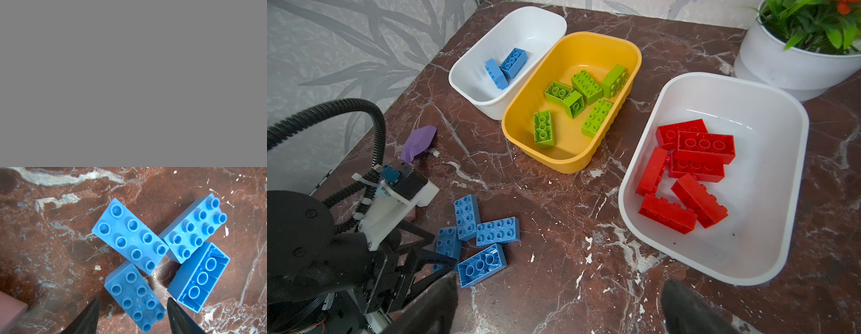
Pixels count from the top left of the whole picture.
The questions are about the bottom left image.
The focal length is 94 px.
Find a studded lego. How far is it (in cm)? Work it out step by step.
Pixel: (130, 236)
Edge pixels: (102, 214), (161, 259)
Size in the image = sqrt((161 - 102)^2 + (259 - 214)^2) = 74 px
Physical size: about 6.2 cm
Distance from the camera = focal length * physical size / size in the image = 94 * 6.2 / 74 = 7.9 cm
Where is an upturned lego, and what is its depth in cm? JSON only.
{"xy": [197, 279], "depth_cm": 9.5}
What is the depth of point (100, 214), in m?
0.091
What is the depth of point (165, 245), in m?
0.084
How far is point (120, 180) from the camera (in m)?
0.091
